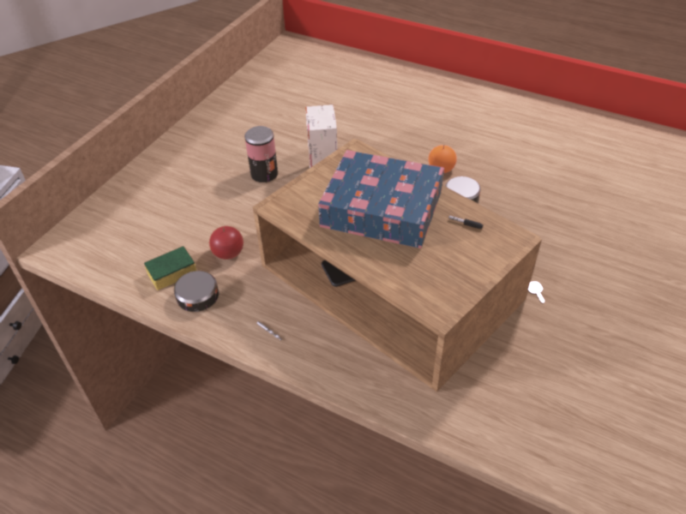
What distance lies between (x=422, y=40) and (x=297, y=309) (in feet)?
3.145

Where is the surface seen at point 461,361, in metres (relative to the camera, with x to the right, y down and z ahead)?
(0.213, 0.187, 1.219)

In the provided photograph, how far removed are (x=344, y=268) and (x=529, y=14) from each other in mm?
2954

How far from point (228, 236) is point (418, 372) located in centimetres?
48.1

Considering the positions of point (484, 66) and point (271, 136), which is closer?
point (271, 136)

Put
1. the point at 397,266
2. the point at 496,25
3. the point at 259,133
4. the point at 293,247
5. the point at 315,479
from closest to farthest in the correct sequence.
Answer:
1. the point at 397,266
2. the point at 293,247
3. the point at 259,133
4. the point at 315,479
5. the point at 496,25

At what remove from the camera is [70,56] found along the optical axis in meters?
3.438

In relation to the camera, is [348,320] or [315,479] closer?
[348,320]

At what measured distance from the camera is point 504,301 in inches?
48.62

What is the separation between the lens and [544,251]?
1428 mm

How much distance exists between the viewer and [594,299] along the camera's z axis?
133.5 cm

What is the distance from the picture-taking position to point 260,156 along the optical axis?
1.542 metres

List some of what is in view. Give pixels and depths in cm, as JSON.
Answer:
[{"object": "sponge", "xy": [170, 267], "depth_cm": 137.4}]

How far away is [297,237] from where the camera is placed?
1.243m

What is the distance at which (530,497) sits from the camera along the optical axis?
107.1 cm

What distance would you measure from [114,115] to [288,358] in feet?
2.479

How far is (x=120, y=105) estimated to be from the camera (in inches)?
122.91

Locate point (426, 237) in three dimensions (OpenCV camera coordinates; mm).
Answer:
(152, -35, 1230)
